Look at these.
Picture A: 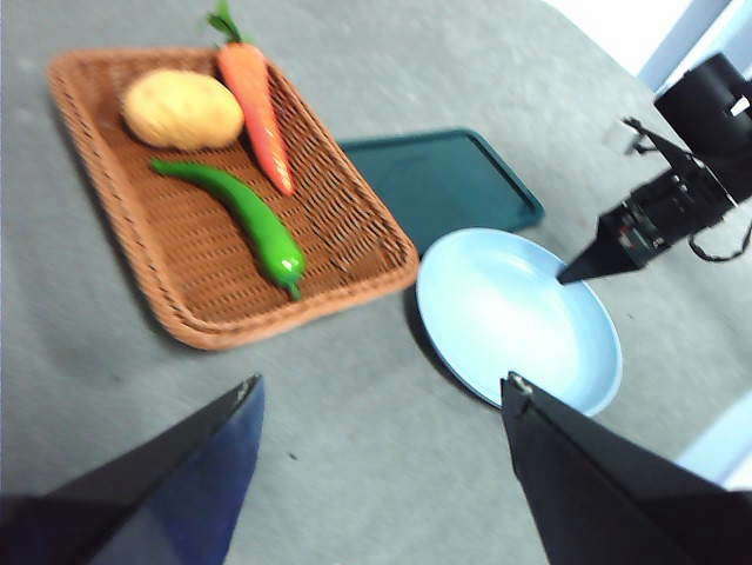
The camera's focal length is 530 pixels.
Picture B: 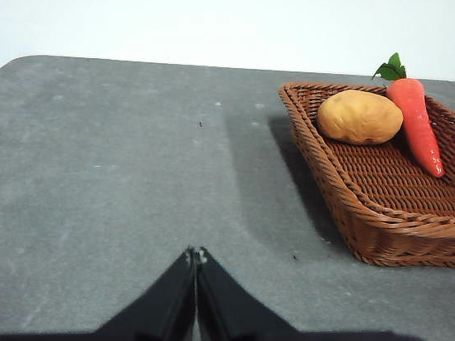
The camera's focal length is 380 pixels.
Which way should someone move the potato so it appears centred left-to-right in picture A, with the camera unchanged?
right
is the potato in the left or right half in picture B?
right
